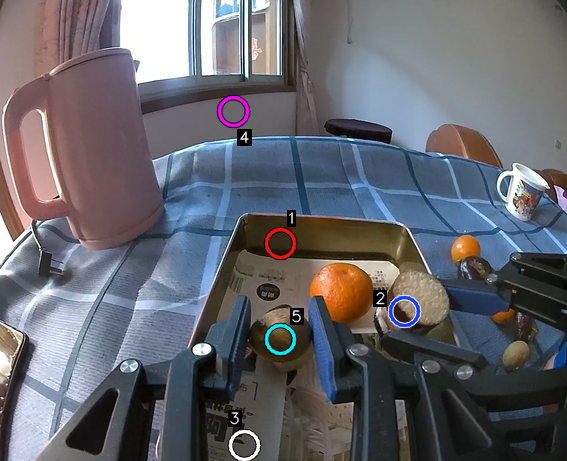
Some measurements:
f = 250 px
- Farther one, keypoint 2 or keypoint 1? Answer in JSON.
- {"estimate": "keypoint 1"}
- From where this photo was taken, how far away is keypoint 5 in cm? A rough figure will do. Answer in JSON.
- {"estimate_cm": 10}
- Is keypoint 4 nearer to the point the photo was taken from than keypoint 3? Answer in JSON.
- {"estimate": false}
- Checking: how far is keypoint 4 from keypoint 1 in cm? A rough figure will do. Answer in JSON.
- {"estimate_cm": 150}
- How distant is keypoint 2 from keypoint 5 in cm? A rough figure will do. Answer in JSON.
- {"estimate_cm": 6}
